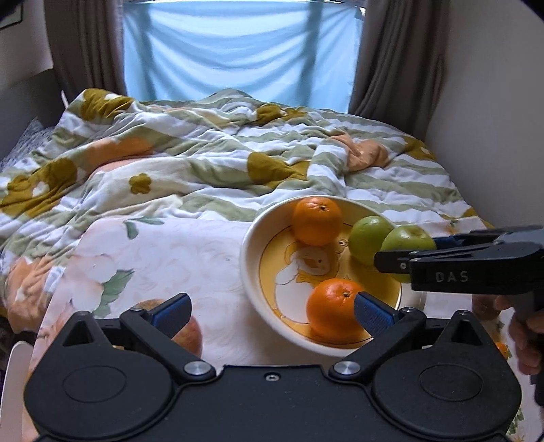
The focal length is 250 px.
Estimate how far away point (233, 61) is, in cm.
111.9
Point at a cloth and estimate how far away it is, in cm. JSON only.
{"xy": [399, 72], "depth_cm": 98.8}
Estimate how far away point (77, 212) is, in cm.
56.7
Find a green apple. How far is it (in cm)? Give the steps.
Pixel: (369, 232)
Endpoints: (356, 259), (379, 215)
Size in the image = sqrt((379 - 356)^2 + (259 - 215)^2) = 50 px
Real size: about 5.4 cm
Distance from the camera = focal length * real size / size in the image = 250 * 5.4 / 50 = 27.0 cm
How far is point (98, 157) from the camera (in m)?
0.651
